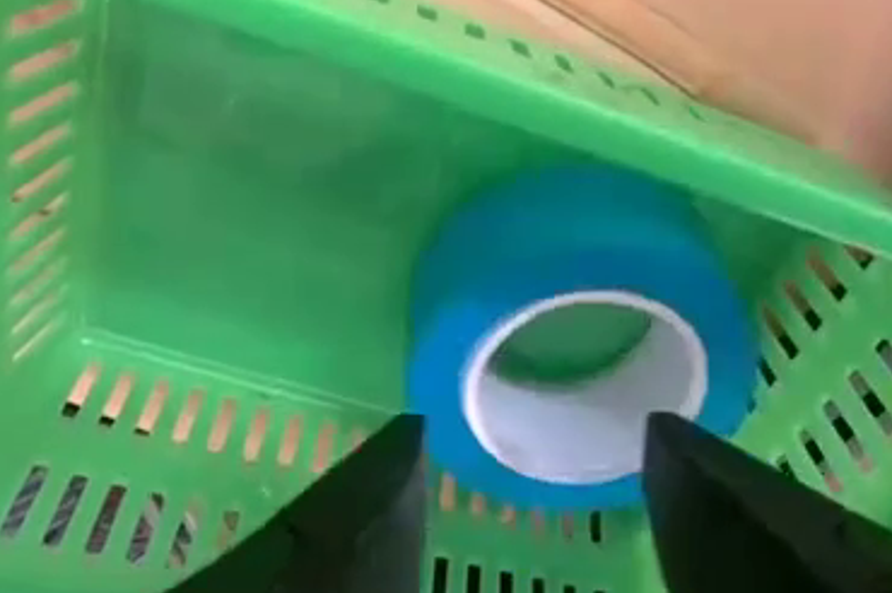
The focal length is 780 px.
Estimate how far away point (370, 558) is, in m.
0.071
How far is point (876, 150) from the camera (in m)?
0.131
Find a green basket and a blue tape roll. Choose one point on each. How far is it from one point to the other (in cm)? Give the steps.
Green basket: pixel (112, 162), depth ≈ 13.7 cm
Blue tape roll: pixel (546, 442), depth ≈ 13.9 cm
Offset across the image ≈ 9.1 cm
Depth offset = 13.9 − 13.7 = 0.2 cm
Distance = √(offset across the image² + depth offset²) = √(9.1² + 0.2²) = 9.1 cm
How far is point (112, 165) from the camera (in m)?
0.137
